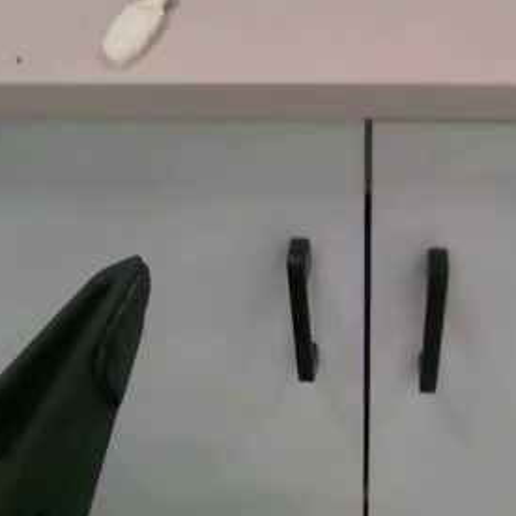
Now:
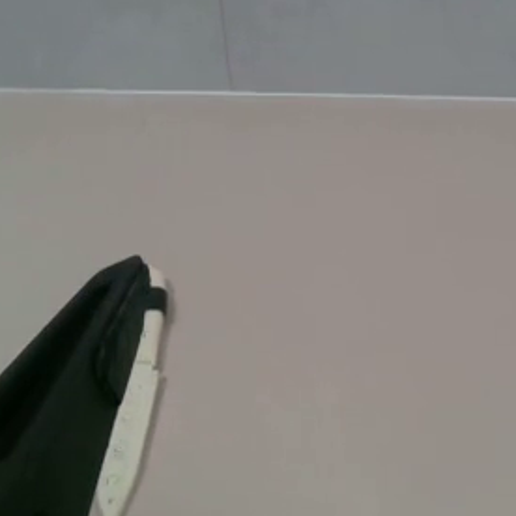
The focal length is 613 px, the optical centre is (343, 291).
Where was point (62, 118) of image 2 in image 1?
out of view
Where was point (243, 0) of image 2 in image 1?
out of view
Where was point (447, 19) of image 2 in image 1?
out of view
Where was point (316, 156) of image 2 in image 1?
out of view
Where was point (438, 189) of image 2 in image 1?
out of view
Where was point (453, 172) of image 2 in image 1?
out of view
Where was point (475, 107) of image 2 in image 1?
out of view
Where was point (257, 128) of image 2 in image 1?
out of view
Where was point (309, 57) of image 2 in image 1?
out of view
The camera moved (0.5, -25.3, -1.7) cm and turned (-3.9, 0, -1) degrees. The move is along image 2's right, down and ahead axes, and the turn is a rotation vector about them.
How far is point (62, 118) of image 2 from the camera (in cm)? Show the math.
In image 1: out of view, so can't triangulate
Estimated depth ≈ 58.4 cm
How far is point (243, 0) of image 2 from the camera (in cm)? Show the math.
In image 1: out of view, so can't triangulate
Estimated depth ≈ 68.9 cm
